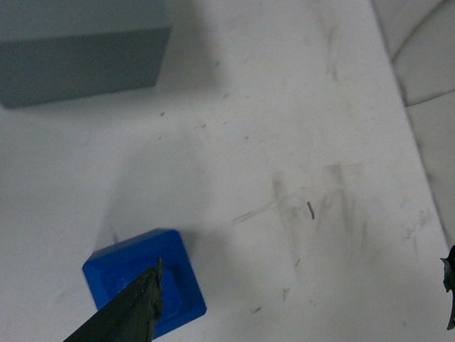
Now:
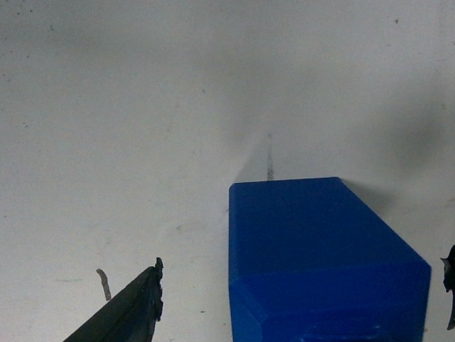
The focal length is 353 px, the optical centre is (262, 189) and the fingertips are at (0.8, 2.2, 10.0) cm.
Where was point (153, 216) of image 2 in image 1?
[42, 292]
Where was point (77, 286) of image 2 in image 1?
out of view
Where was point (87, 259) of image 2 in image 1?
out of view
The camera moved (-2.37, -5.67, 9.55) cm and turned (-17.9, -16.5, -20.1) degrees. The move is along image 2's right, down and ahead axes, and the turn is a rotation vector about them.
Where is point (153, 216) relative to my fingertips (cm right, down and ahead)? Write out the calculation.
Match in image 1: (42, 292)
Lens distortion: small
Without the rotation = (42, 292) rotated by (17.9, 16.5, 20.1) degrees = (164, 121)
Disparity in y = 121 − 216 = -95 px
Pixels from centre = 121 − 189 = -68 px
Depth = (focal length × move down − pixels from centre × move ahead) ÷ disparity = (353 × (-5.67) − (-68) × 9.55) ÷ (-95) = (-2001.51 − (-649.4)) ÷ (-95) = -1352.11 ÷ (-95) = 14.2 cm
Right of the camera = (x − centre x) × depth ÷ focal length = (153 − 262) × 14.2 ÷ 353 = -4.4 cm
Down from the camera = (y − centre y) × depth ÷ focal length = (216 − 189) × 14.2 ÷ 353 = 1.1 cm
From the fingertips = (right, down, depth) − fingertips = (-4.4, 1.1, 14.2) − (0.8, 2.2, 10.0) = (-5.2, -1.1, 4.2) cm
Would closing now pinch that exact spot? no
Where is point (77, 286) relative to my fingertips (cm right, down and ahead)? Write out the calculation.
Match in image 1: out of view, so can't triangulate
Depth ≈ 14.7 cm
Right of the camera = (x − centre x) × depth ÷ focal length = (77 − 262) × 14.7 ÷ 353 = -7.7 cm
Down from the camera = (y − centre y) × depth ÷ focal length = (286 − 189) × 14.7 ÷ 353 = 4.0 cm
From the fingertips = (right, down, depth) − fingertips = (-7.7, 4.0, 14.7) − (0.8, 2.2, 10.0) = (-8.5, 1.8, 4.7) cm
Would closing now pinch that exact spot? no
